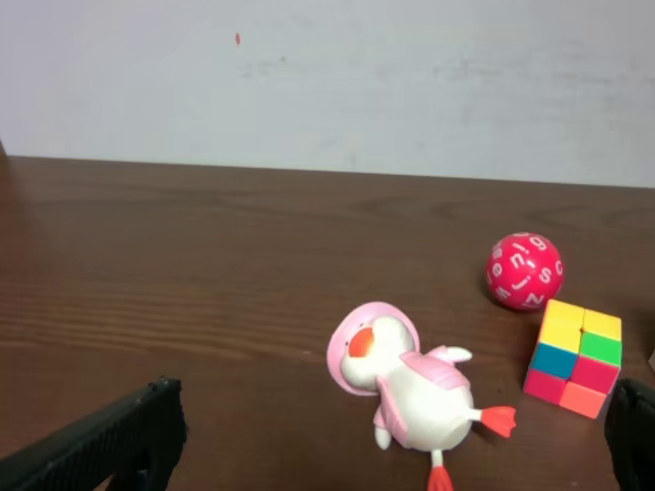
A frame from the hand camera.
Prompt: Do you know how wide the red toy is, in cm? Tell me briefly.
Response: I'd put it at 5.8 centimeters.

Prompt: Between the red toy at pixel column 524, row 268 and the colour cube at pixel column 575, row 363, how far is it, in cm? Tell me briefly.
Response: ~9.1 centimeters

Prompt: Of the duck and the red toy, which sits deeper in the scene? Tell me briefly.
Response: The red toy, it's more distant.

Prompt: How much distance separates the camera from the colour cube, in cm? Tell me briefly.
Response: Estimated at 27.3 centimeters.

